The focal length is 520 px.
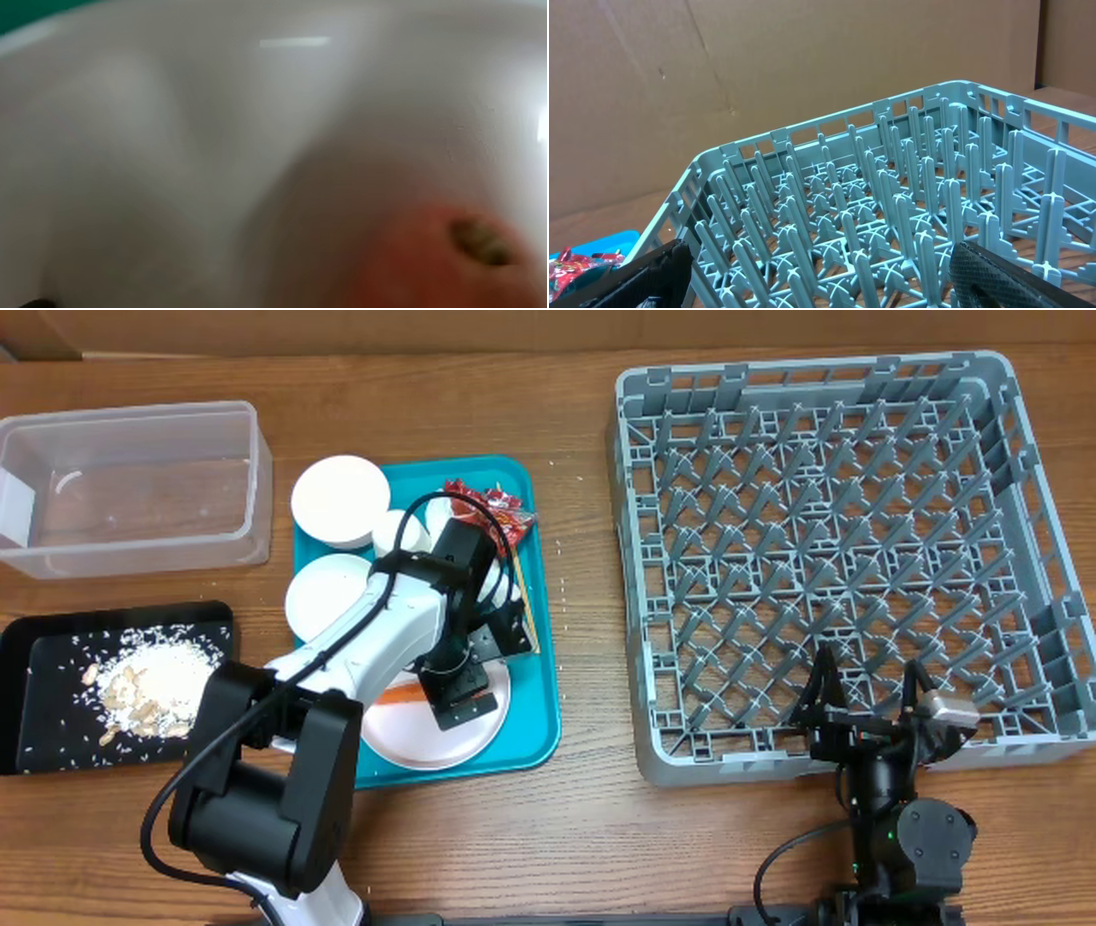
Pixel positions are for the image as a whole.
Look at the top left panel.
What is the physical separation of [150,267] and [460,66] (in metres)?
0.061

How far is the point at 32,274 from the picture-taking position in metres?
0.094

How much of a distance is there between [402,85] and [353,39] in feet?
0.035

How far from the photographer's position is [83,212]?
8.8cm

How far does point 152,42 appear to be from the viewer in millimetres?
70

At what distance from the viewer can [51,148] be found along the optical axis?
8.1 cm

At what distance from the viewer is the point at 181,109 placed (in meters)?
0.077

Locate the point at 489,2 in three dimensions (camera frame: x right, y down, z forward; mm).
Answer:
(25, -18, 59)

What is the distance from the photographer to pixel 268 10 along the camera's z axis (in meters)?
0.066

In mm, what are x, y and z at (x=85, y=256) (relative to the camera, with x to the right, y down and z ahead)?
(-32, 18, 92)

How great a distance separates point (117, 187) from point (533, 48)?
65 millimetres

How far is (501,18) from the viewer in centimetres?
6.2

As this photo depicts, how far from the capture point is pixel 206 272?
9.3 cm

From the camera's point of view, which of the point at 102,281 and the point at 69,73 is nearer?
the point at 69,73

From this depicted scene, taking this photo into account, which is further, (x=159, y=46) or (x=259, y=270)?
(x=259, y=270)

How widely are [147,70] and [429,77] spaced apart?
1.57 inches

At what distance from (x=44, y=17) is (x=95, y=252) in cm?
4.0

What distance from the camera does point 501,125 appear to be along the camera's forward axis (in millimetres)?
77

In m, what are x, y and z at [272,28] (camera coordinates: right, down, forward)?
(0.000, -0.017, 0.068)

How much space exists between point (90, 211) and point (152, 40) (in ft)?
0.110

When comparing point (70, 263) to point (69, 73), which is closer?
point (69, 73)
